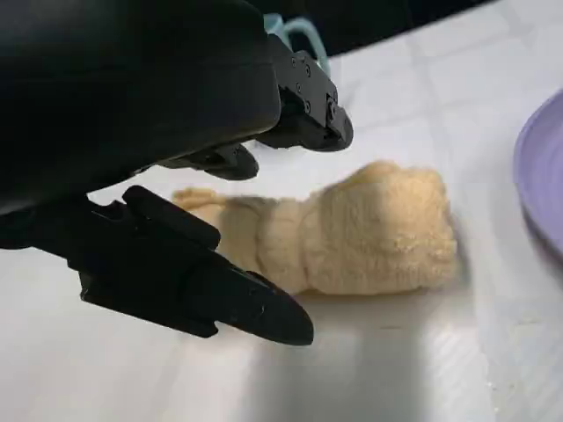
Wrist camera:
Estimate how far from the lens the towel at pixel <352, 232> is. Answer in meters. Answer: 0.165 meters
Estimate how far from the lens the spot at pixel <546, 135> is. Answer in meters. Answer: 0.197 meters
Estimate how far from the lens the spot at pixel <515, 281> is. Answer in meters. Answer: 0.164 meters
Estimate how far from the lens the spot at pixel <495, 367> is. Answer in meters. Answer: 0.144 meters
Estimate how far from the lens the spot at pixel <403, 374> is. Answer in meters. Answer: 0.158 meters
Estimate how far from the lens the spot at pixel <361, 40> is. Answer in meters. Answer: 0.676 meters
